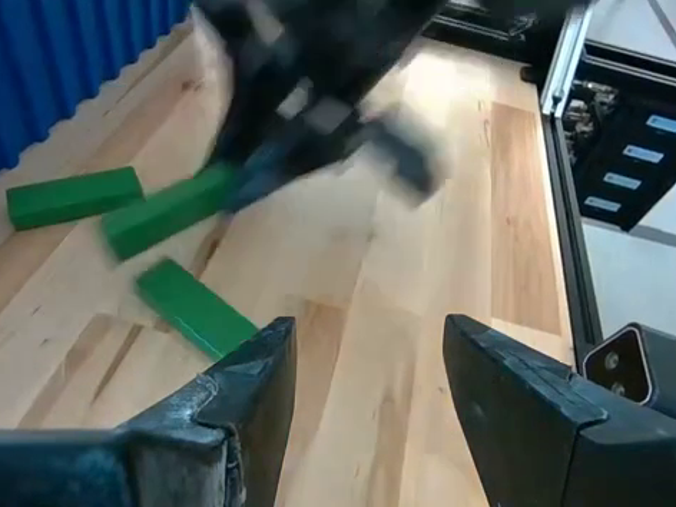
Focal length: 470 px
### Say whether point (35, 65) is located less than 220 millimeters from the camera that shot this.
No.

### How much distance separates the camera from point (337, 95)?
246 millimeters.

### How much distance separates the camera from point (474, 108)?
458 millimeters.

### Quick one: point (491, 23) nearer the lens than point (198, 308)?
No.

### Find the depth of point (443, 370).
263 millimeters.

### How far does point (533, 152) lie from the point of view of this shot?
424 millimeters.

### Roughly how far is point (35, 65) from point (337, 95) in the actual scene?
194 millimeters.

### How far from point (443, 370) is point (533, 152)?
255 millimeters.

